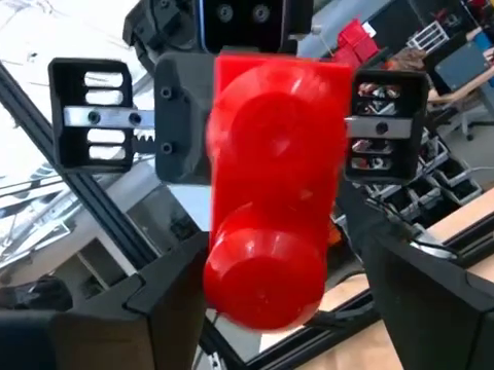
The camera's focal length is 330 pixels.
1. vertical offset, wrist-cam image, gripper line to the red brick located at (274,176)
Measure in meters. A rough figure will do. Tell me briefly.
0.03 metres up in the wrist view.
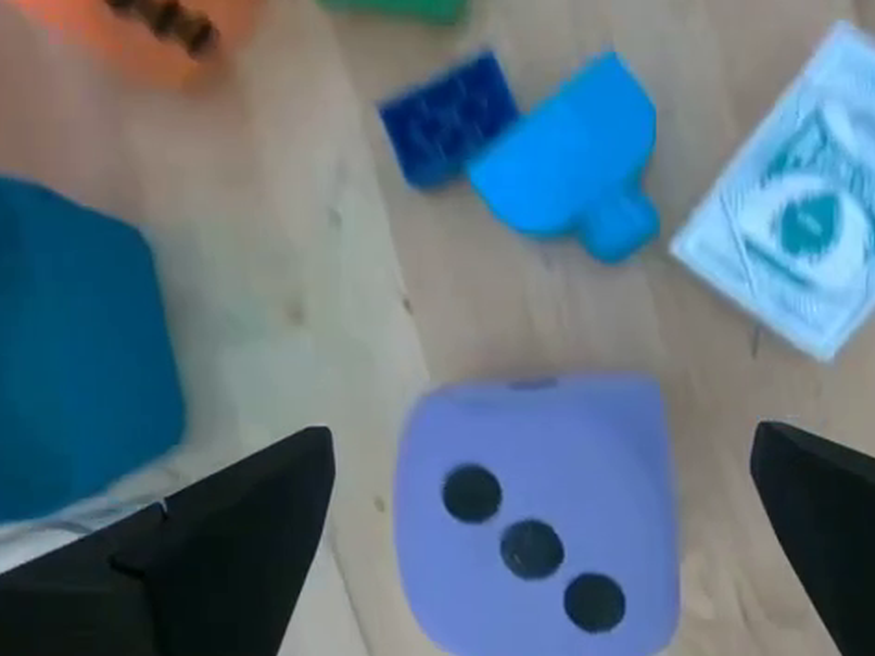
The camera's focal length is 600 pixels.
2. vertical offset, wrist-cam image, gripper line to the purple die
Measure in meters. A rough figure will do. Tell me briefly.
0.04 metres down in the wrist view.
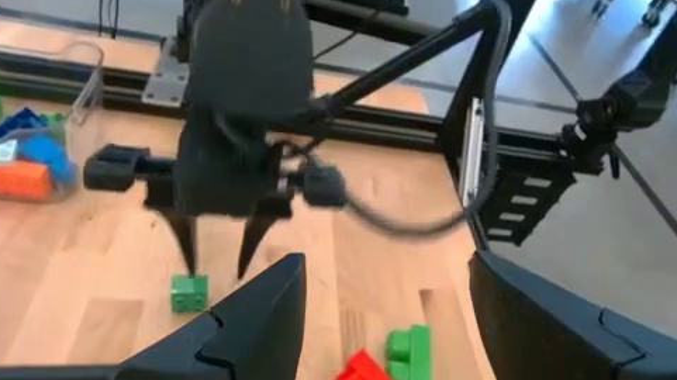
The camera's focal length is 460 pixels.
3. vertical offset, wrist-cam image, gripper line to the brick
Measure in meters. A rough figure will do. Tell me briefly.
0.18 metres down in the wrist view.
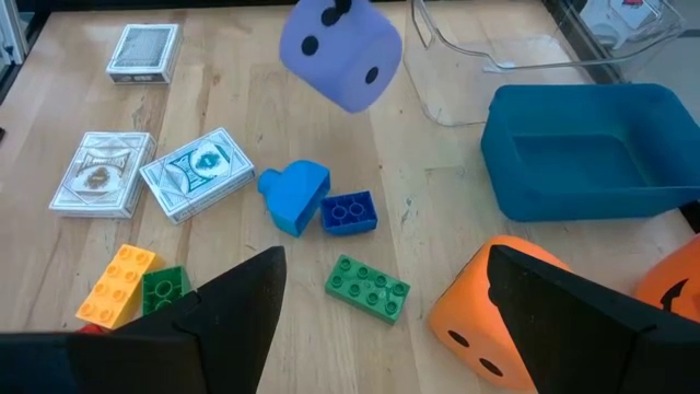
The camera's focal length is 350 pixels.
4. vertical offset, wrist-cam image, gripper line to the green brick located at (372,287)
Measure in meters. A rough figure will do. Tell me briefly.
0.11 metres down in the wrist view.
